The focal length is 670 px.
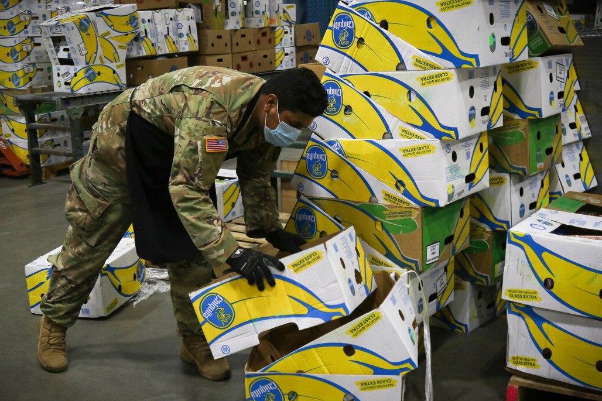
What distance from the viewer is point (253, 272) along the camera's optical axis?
7.01 ft

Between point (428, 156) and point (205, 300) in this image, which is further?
point (428, 156)

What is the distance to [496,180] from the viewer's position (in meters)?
3.08

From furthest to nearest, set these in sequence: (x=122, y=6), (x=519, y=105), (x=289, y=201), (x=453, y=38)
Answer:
1. (x=122, y=6)
2. (x=289, y=201)
3. (x=519, y=105)
4. (x=453, y=38)

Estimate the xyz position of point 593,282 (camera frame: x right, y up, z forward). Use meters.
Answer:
(0.96, -0.27, 2.27)

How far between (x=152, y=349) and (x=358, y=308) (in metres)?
1.02

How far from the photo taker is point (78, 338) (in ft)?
10.3

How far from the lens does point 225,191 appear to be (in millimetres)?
4013

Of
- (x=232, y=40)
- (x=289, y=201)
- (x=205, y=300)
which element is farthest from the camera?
(x=232, y=40)

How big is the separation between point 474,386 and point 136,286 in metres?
1.85

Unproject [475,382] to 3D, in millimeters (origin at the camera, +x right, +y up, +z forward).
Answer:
(684, -714, 2672)

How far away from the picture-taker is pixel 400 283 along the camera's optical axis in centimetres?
234

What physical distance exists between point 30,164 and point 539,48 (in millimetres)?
4843

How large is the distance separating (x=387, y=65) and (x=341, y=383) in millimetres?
1272

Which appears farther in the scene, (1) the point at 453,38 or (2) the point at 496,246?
(2) the point at 496,246

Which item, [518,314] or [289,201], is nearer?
[518,314]

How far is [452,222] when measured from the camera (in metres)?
2.81

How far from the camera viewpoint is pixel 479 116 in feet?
9.02

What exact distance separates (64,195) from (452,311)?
3.95 metres

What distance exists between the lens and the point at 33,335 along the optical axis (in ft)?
10.4

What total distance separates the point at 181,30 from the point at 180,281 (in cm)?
488

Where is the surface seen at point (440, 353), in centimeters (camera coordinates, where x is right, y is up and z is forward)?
(60, -66, 293)

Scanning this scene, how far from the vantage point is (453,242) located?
2862mm
